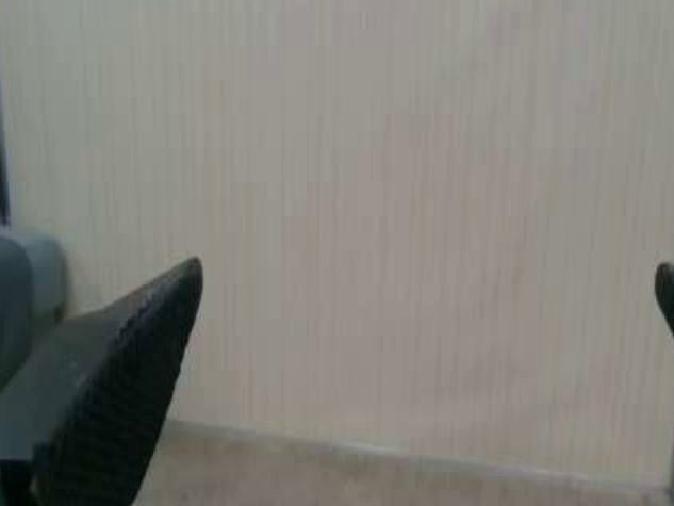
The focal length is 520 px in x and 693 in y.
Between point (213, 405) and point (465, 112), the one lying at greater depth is point (213, 405).
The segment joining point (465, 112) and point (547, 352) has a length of 36 centimetres.
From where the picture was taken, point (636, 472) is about 93 centimetres away.
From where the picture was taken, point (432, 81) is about 88 centimetres away.
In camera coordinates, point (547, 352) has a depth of 92 centimetres.
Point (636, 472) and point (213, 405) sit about 83 centimetres from each other.
